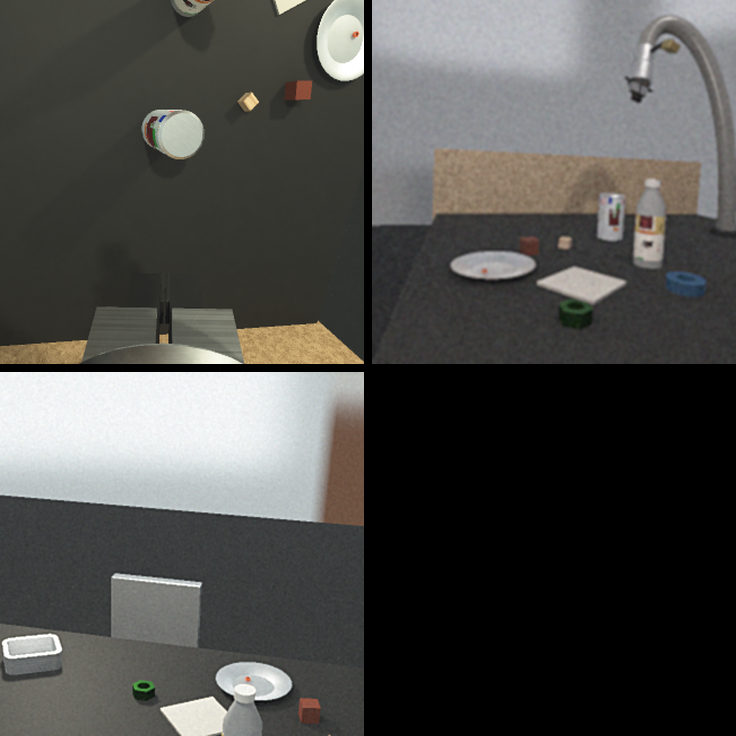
Find out if the plate at <340, 41> is farther than 100 centimetres from the camera
Yes or no?
Answer: No
I'd like the distance from the camera to pixel <171, 76>. Answer in cm. Roughly is fine.
Answer: 50 centimetres.
ok so pixel <154, 248> and the can at <173, 132>, which one is further away from the camera in this shot
Answer: It's pixel <154, 248>.
How far from the camera would you say the cube at <248, 102> is (cm)? Roughly is fine.
Answer: It's about 53 centimetres away.
